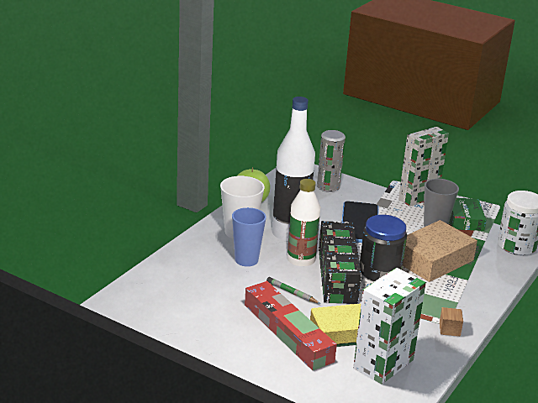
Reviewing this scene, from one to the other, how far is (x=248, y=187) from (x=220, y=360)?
472 mm

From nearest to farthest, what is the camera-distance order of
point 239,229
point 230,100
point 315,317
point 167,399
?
1. point 167,399
2. point 315,317
3. point 239,229
4. point 230,100

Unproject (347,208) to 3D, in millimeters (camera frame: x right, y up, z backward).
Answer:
(171, -16, -2191)

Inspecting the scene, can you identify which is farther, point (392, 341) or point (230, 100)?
point (230, 100)

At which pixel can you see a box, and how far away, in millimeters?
[437,250], 1983 millimeters

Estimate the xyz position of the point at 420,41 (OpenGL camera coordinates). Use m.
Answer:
(0.625, 0.659, -4.151)

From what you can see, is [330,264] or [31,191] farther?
[31,191]

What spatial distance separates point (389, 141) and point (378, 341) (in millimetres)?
2469

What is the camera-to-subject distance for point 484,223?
2147mm

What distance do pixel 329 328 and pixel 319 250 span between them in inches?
11.50

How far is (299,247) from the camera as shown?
1.976 meters

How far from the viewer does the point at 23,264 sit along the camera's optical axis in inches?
123.85

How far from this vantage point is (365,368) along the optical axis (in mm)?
1706

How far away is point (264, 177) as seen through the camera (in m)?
2.172

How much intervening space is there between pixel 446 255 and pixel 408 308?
0.341 metres

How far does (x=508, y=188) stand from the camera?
3771 millimetres

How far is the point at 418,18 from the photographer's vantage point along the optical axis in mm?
4233

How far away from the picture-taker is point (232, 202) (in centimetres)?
201.8
